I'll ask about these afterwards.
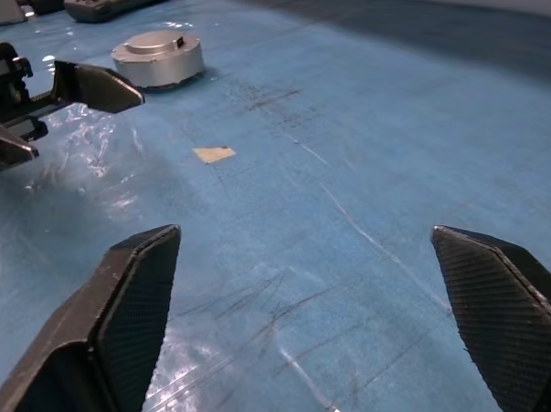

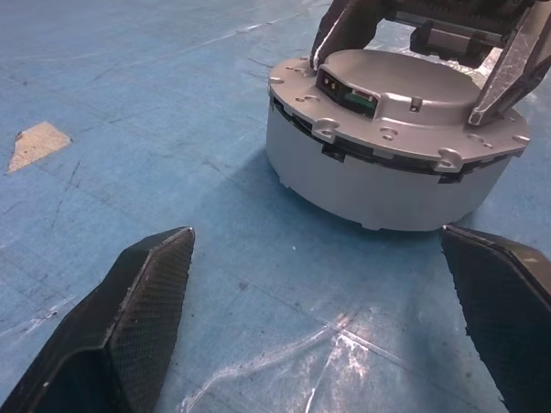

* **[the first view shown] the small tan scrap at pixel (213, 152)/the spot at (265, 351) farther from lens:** the small tan scrap at pixel (213, 152)
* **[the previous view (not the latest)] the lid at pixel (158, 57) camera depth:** 35 cm
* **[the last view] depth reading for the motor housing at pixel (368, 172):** 11 cm
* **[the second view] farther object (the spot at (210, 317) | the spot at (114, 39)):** the spot at (114, 39)
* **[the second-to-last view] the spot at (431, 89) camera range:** 32 cm
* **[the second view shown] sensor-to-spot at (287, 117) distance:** 12 cm
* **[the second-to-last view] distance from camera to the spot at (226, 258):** 20 cm
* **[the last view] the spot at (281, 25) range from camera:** 31 cm
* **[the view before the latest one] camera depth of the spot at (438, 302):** 17 cm
